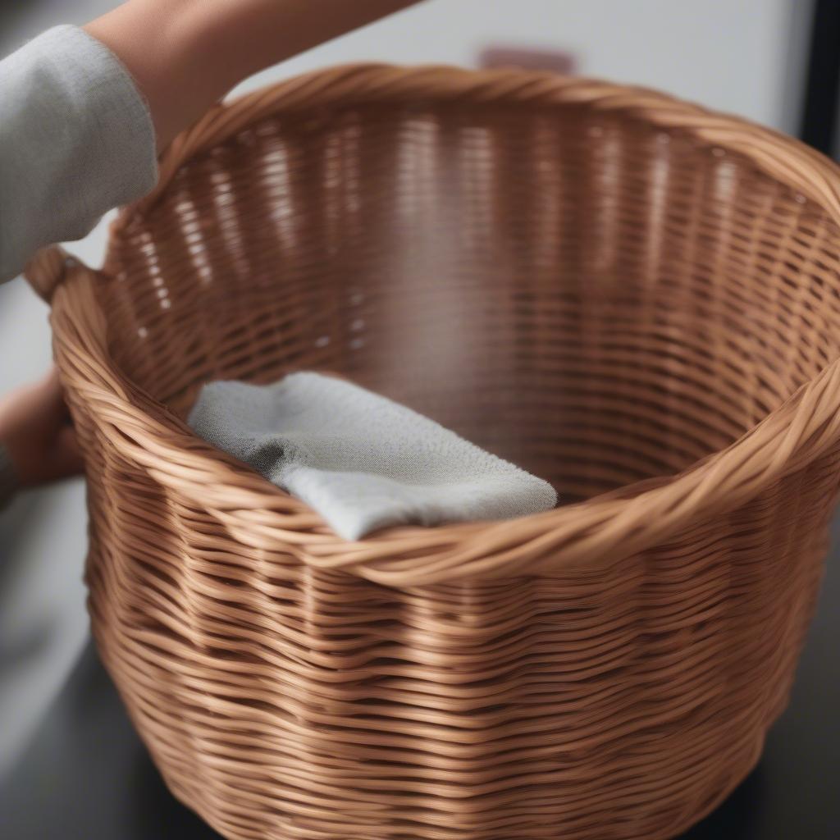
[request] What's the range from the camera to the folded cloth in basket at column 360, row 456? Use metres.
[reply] about 0.895 m
